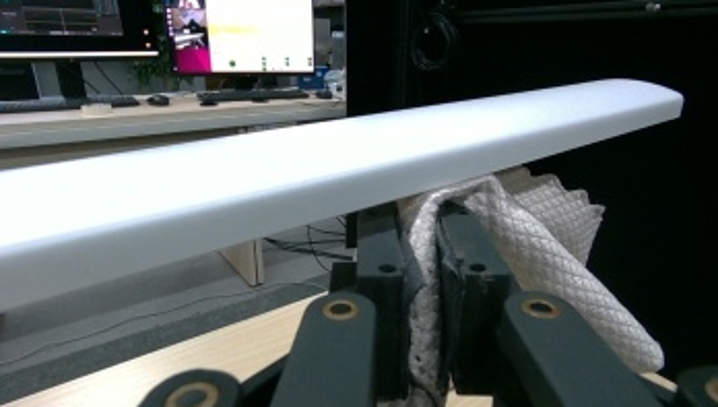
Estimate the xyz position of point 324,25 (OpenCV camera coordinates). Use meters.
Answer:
(-0.394, -2.075, 5.262)

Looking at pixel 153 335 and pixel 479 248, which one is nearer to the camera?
pixel 479 248

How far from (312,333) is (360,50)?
1.530 metres

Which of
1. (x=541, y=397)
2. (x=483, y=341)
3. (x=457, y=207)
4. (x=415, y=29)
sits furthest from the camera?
(x=415, y=29)

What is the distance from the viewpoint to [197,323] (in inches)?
65.94

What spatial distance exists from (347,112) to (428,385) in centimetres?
154.0

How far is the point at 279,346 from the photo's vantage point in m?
0.520

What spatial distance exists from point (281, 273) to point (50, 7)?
131.0 centimetres

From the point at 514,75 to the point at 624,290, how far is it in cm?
66.3

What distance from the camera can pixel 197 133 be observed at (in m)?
1.580

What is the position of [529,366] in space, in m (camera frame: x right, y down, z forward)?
(0.023, 0.022, 0.060)

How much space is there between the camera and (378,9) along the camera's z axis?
1459 millimetres

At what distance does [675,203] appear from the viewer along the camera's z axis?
3.348 ft

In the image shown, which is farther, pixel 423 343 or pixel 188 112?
pixel 188 112

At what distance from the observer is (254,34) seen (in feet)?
6.321

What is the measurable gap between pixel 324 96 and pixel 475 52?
0.737 metres

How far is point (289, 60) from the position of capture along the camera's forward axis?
6.635ft

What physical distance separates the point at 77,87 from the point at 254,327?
5.487 feet

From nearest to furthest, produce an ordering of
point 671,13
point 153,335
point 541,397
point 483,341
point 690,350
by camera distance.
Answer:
point 541,397 → point 483,341 → point 671,13 → point 690,350 → point 153,335

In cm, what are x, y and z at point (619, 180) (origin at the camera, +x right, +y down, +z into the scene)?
(66.3, -5.8, 110.7)

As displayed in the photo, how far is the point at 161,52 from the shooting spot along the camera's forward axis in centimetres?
184.7

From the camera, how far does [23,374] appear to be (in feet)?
4.645

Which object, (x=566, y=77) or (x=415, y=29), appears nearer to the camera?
(x=566, y=77)
